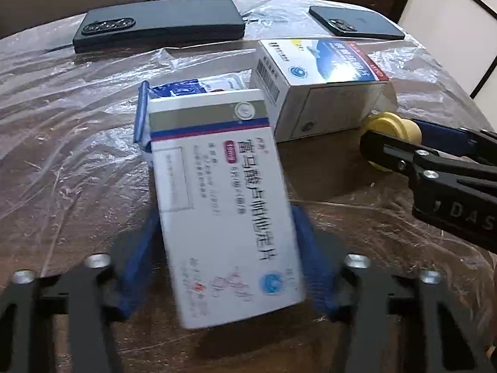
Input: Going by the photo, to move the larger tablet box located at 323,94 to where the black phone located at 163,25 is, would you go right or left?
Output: left
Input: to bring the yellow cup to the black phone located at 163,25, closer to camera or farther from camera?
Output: farther
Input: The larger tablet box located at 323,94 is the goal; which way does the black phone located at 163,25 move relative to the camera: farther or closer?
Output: closer
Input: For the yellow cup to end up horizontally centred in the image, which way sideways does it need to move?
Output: left
